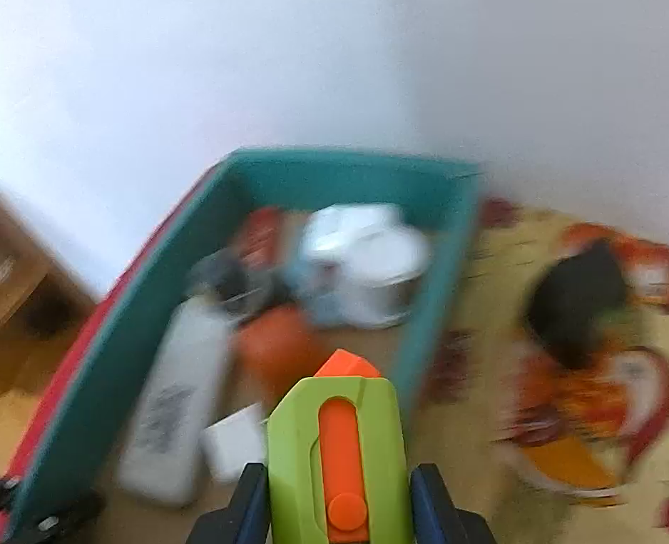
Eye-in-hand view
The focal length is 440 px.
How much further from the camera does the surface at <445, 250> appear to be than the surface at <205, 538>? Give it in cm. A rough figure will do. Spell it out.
fifteen centimetres
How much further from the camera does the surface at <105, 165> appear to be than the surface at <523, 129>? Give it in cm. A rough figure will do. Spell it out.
twenty-four centimetres
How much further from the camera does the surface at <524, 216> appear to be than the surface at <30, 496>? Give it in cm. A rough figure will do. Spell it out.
eleven centimetres
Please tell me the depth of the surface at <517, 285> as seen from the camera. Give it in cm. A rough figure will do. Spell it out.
twenty-seven centimetres
